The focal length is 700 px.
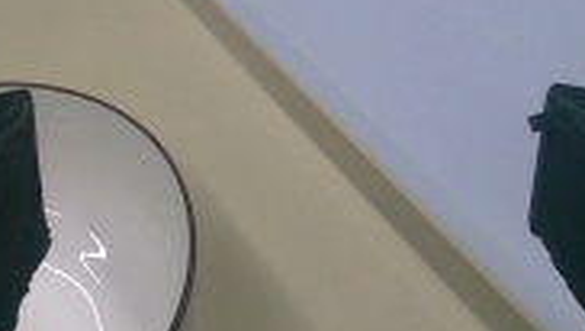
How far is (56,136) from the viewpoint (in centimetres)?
19.7

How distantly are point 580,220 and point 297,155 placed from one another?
6.87 inches

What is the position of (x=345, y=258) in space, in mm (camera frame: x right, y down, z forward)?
(17, 30, 237)

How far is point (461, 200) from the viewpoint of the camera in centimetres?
25.6

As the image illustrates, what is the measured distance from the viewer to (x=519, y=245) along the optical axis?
24.5cm

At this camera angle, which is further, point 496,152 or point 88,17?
point 88,17

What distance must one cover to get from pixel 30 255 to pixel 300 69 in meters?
0.215

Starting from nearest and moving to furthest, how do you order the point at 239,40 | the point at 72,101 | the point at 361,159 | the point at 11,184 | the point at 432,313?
the point at 11,184 < the point at 72,101 < the point at 432,313 < the point at 361,159 < the point at 239,40

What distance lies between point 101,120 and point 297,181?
0.084m

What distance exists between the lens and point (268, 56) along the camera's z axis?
0.276 m

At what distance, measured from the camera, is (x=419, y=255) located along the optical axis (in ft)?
0.777

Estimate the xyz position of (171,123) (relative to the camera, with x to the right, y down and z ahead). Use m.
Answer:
(-0.047, -0.016, 0.269)

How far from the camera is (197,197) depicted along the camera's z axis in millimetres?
249

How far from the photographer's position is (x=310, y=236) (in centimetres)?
24.1

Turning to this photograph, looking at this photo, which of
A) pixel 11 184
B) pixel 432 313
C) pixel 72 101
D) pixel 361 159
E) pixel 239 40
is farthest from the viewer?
pixel 239 40

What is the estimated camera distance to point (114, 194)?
0.191 metres

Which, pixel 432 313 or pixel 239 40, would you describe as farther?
pixel 239 40

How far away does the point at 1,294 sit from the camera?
0.259 ft

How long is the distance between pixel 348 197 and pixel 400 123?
0.141 feet

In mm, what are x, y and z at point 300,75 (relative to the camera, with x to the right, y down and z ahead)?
(3, -38, 290)

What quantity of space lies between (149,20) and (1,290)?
9.48 inches

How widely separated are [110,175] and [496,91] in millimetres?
165

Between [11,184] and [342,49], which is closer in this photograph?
[11,184]
